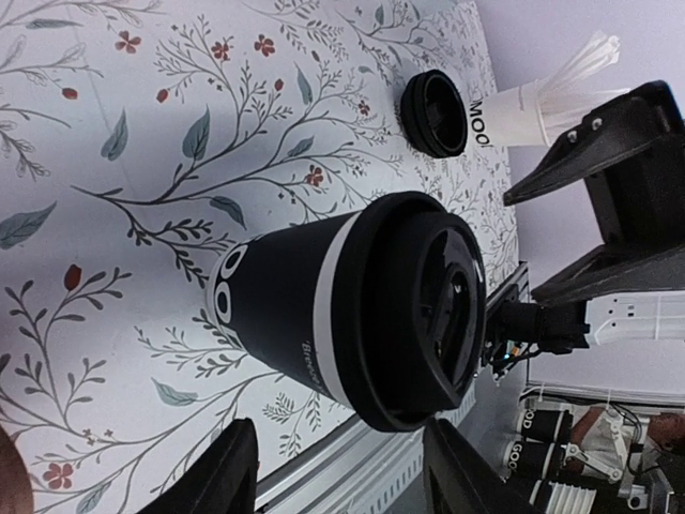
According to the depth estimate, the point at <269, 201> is 8 inches from the camera.
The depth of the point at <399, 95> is 13 inches.
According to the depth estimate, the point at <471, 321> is 5 inches from the camera.
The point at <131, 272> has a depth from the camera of 6 inches.
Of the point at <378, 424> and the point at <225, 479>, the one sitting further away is the point at <378, 424>.
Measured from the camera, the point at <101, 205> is 6 inches away.
